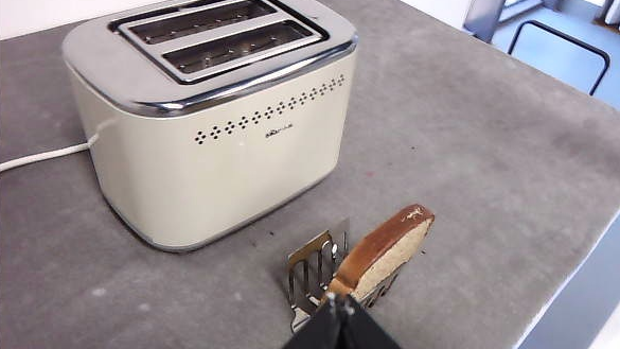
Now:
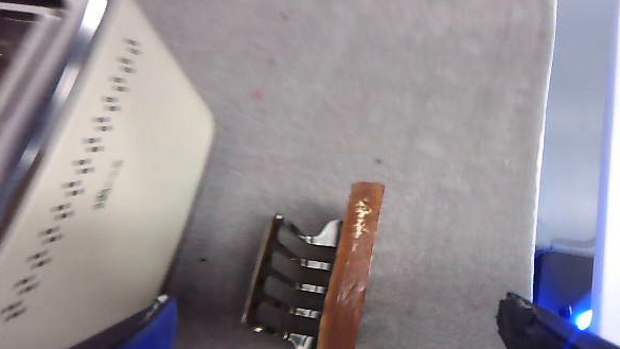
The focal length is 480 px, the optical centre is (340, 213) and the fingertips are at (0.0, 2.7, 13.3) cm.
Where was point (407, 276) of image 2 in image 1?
[399, 325]
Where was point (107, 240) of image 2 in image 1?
[253, 158]
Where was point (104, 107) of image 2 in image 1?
[309, 91]
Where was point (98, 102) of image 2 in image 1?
[309, 86]
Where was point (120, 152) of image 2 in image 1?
[295, 121]
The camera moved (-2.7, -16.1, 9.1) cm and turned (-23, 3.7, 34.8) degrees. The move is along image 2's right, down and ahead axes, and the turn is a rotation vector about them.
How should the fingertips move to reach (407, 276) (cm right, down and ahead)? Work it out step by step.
Same point in image 1: (399, 325)
Lens distortion: small
With the camera's turn undone = (399, 325) rotated by (23, -3.7, -34.8) degrees = (365, 97)
Disparity in y = 97 - 276 = -179 px
Pixels from centre = 97 - 213 = -116 px
Depth = (focal length * move down - pixels from centre * move ahead) / disparity = (480 * (-16.1) - (-116) * 9.1) / (-179) = (-7728 - (-1055.6)) / (-179) = -6672.4 / (-179) = 37.3 cm
Right of the camera = (x - centre x) * depth / focal length = (407 - 340) * 37.3 / 480 = 5.2 cm
Down from the camera = (y - centre y) * depth / focal length = (276 - 213) * 37.3 / 480 = 4.9 cm
From the fingertips = (right, down, depth) - fingertips = (5.2, 4.9, 37.3) - (0.0, 2.7, 13.3) = (5.2, 2.2, 24.0) cm
Between the fingers? no
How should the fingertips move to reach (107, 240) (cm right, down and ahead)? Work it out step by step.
Same point in image 1: (253, 158)
Lens distortion: small
With the camera's turn undone = (253, 158) rotated by (23, -3.7, -34.8) degrees = (131, 34)
Disparity in y = 34 - 240 = -206 px
Pixels from centre = 34 - 213 = -179 px
Depth = (focal length * move down - pixels from centre * move ahead) / disparity = (480 * (-16.1) - (-179) * 9.1) / (-206) = (-7728 - (-1628.9)) / (-206) = -6099.1 / (-206) = 29.6 cm
Right of the camera = (x - centre x) * depth / focal length = (107 - 340) * 29.6 / 480 = -14.4 cm
Down from the camera = (y - centre y) * depth / focal length = (240 - 213) * 29.6 / 480 = 1.7 cm
From the fingertips = (right, down, depth) - fingertips = (-14.4, 1.7, 29.6) - (0.0, 2.7, 13.3) = (-14.4, -1.0, 16.3) cm
Between the fingers? no
